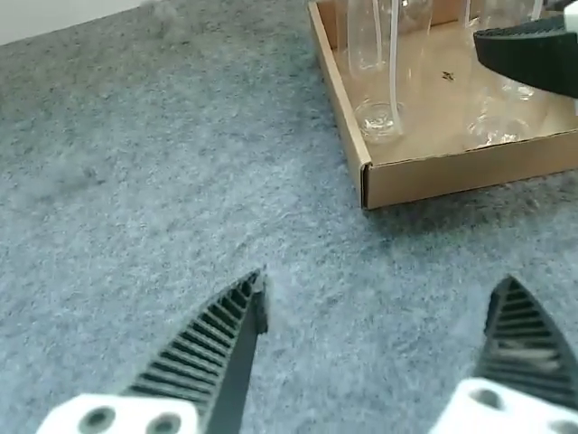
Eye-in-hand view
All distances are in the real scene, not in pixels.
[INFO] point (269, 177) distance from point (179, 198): 6 centimetres.
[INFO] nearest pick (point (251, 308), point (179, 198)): Point (251, 308).
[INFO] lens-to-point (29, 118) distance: 32 centimetres.
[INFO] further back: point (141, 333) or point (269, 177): Point (269, 177).
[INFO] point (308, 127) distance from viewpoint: 27 centimetres.
